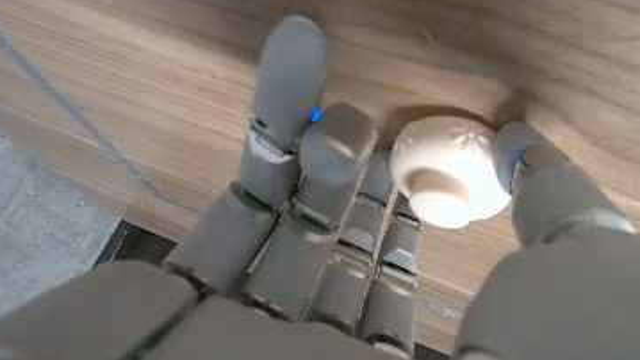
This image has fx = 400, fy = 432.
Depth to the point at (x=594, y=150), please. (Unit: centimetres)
Estimated at 12.8 centimetres.
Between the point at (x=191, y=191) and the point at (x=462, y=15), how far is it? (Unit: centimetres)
30.7 centimetres
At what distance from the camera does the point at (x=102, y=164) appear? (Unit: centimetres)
The point at (x=102, y=164) sits about 43.3 centimetres away.
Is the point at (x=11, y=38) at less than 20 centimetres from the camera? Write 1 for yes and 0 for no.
0
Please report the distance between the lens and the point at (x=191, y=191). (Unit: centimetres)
I'd say 37.4 centimetres.
